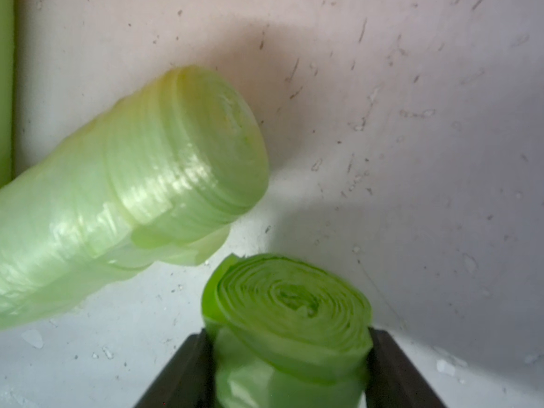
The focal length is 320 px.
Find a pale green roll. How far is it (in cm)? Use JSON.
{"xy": [136, 194], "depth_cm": 8.5}
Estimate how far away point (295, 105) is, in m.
0.11
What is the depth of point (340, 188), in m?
0.11
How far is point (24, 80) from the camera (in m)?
0.16
